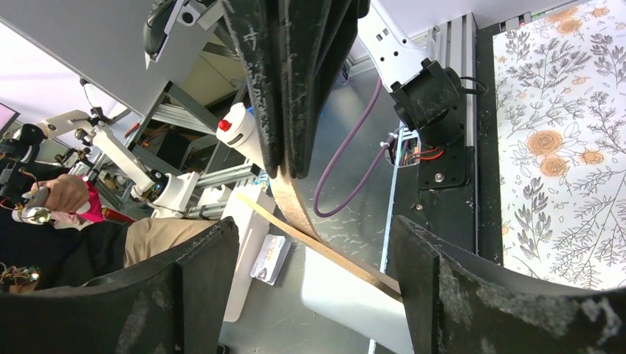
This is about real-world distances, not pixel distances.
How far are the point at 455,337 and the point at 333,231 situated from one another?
0.49 m

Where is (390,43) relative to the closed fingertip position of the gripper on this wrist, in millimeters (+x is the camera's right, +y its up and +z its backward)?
(97, 193, -257)

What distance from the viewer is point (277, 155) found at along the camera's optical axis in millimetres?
123

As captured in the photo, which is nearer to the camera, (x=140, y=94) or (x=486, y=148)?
(x=486, y=148)

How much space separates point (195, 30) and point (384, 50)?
2360 millimetres

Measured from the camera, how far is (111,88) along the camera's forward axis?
187.9cm

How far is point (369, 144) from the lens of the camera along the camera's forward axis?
625mm

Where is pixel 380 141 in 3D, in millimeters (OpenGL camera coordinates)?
(123, 74, -610)

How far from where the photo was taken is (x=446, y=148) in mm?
503

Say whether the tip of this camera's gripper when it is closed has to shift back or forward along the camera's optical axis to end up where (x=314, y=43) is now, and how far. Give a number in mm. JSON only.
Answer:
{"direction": "back", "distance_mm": 47}

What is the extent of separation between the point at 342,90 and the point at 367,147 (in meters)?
0.23

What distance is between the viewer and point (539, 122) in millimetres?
446

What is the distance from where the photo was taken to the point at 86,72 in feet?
5.81

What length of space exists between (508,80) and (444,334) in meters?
0.54

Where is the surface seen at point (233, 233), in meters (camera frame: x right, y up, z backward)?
(-0.036, -0.023, -0.139)

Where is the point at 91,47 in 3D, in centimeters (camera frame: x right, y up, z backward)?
(-127.0, 75.3, -178.3)

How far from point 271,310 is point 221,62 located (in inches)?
110.77

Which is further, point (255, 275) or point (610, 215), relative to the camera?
point (255, 275)

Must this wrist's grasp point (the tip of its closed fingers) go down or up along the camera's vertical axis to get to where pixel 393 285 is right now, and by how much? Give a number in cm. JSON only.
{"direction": "down", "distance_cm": 2.5}

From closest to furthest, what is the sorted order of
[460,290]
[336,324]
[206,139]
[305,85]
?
[460,290]
[305,85]
[336,324]
[206,139]

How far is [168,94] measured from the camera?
7.032 feet

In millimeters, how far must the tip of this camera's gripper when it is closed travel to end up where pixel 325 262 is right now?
23

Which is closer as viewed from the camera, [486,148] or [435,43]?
[486,148]

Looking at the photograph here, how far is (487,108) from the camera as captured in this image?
20.03 inches

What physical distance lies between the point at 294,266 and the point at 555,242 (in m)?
0.39

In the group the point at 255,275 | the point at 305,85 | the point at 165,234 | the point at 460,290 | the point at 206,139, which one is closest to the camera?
the point at 460,290

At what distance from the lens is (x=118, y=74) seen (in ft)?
6.23
